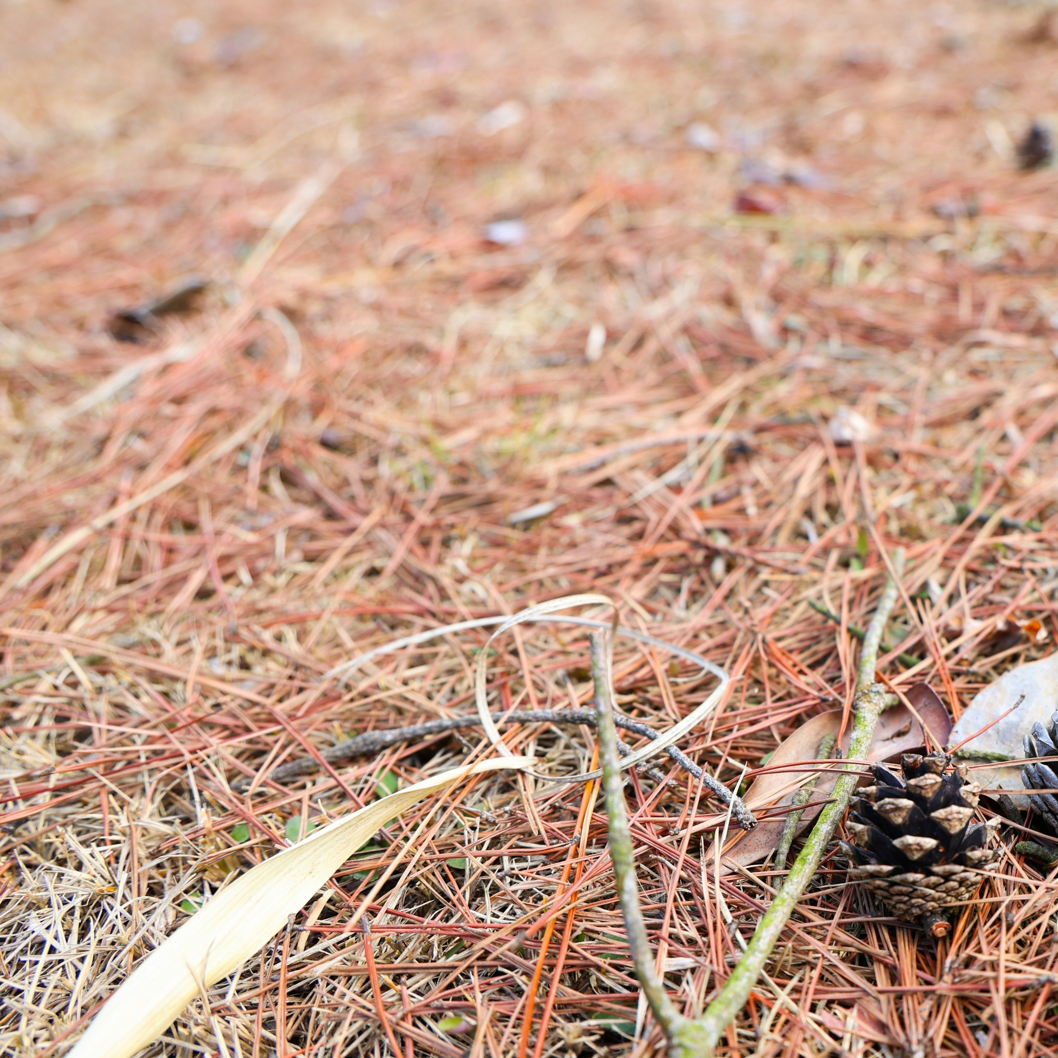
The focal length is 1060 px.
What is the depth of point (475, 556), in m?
0.338
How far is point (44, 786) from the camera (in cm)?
27.5
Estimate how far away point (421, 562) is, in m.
0.336
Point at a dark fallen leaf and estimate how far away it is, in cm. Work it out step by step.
Location: (791, 781)
Edge pixels: (722, 853), (940, 703)
Size in the image = √((940 - 722)² + (853 - 703)²) = 265 px
Physical size ≈ 6.4 cm
Distance = focal length · physical size / size in the image = 1060 · 6.4 / 265 = 25.6 cm
